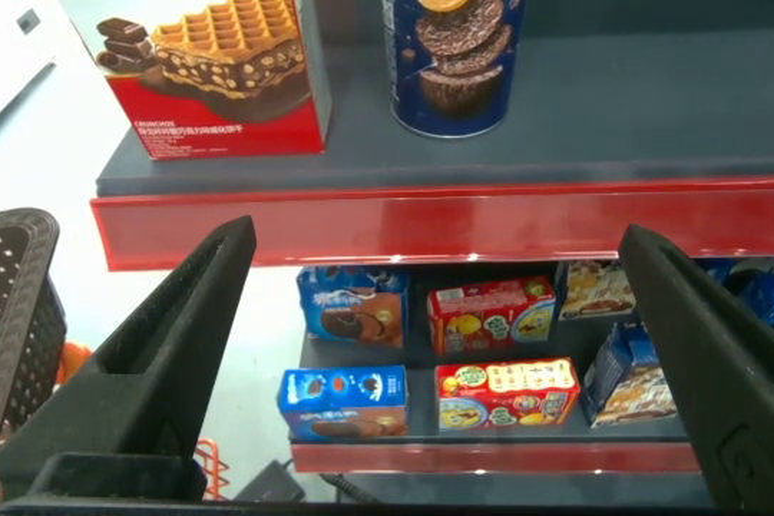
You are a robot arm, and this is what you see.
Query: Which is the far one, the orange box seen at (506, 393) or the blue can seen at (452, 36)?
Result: The orange box
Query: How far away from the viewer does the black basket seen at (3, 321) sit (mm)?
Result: 266 millimetres
